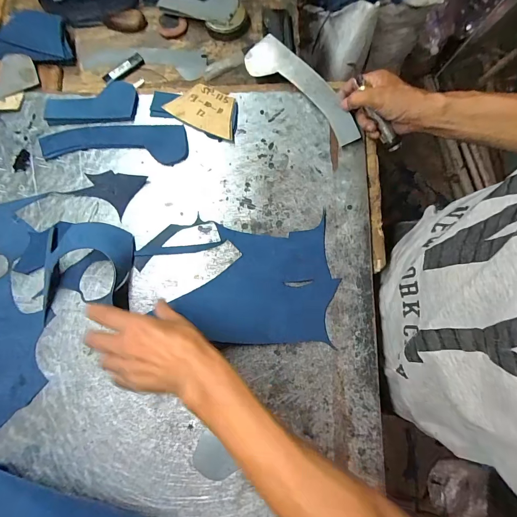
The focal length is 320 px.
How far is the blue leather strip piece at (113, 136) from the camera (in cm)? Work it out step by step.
Opposite edges: (39, 145), (188, 145)
Real size ≈ 23.8 cm
Size in pixels = 188 - 39 = 149 px
Depth = focal length × real size / size in pixels = 320 × 23.8 / 149 = 51.1 cm
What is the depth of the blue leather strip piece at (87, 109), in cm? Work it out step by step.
Opposite edges: (44, 106), (138, 100)
Real size ≈ 15.4 cm
Size in pixels = √((138 - 44)² + (106 - 100)²) = 94 px
Depth = focal length × real size / size in pixels = 320 × 15.4 / 94 = 52.4 cm
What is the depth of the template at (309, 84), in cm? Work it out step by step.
Opposite edges: (251, 48), (360, 137)
Real size ≈ 22.3 cm
Size in pixels = √((360 - 251)² + (137 - 48)²) = 141 px
Depth = focal length × real size / size in pixels = 320 × 22.3 / 141 = 50.6 cm
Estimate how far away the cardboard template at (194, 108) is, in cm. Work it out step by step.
Opposite edges: (162, 106), (233, 137)
Real size ≈ 12.6 cm
Size in pixels = √((233 - 162)² + (137 - 106)²) = 77 px
Depth = focal length × real size / size in pixels = 320 × 12.6 / 77 = 52.4 cm
